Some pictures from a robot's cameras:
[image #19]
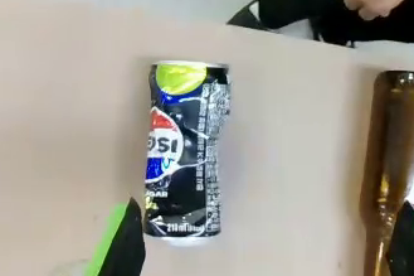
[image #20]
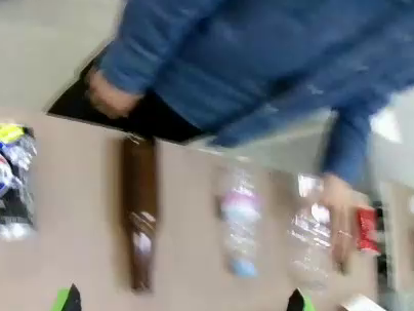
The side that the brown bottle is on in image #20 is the left.
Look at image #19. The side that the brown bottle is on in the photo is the right.
